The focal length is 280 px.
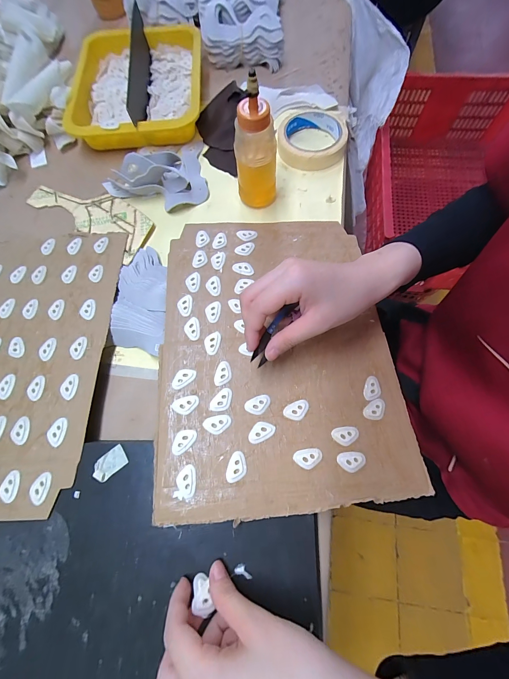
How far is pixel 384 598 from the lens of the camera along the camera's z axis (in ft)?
2.68

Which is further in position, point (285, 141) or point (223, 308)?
point (285, 141)

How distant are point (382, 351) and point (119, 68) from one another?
637 millimetres

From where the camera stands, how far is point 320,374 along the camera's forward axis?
0.29 m

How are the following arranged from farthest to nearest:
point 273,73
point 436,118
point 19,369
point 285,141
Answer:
1. point 436,118
2. point 273,73
3. point 285,141
4. point 19,369

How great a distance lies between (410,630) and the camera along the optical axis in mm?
774

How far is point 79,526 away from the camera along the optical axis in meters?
0.25

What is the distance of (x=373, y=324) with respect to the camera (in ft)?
1.02

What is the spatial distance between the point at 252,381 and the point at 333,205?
269 mm

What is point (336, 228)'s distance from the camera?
0.36 m

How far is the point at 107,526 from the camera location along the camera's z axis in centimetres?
24.7

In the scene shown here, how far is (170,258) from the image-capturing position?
33.6 centimetres

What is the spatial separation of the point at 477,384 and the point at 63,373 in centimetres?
41.7

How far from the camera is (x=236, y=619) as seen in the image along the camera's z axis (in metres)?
0.19

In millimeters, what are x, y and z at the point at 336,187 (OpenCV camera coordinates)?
(115, -213, 387)

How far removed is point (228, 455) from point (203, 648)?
11.9cm

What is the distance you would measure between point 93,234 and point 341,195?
34.1cm

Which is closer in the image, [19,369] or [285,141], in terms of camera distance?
[19,369]

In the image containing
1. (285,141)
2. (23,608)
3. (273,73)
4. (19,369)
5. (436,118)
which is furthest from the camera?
(436,118)

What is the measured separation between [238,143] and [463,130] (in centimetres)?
99.5

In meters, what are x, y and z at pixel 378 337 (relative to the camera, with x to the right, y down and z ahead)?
(0.138, -0.002, 0.308)

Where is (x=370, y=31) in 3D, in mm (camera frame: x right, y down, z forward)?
(241, -644, 578)

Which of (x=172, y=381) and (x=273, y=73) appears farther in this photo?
(x=273, y=73)
